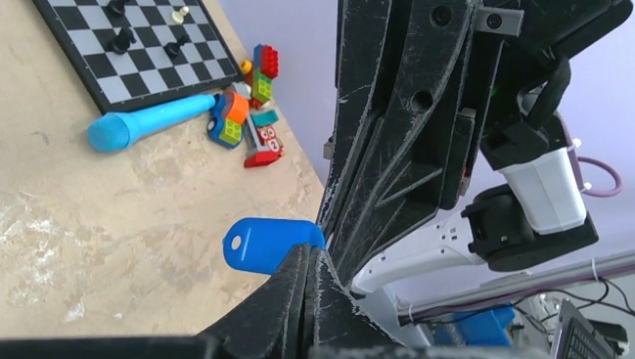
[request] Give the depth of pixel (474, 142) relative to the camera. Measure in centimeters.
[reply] That's 19.6cm.
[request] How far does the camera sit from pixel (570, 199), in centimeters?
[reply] 41.0cm, roughly.
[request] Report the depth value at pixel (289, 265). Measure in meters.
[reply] About 0.118m.
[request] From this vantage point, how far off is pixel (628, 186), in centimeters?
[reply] The depth is 70.4cm.
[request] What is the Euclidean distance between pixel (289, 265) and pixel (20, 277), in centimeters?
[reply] 44.5cm or so.
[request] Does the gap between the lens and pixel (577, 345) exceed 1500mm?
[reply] No.
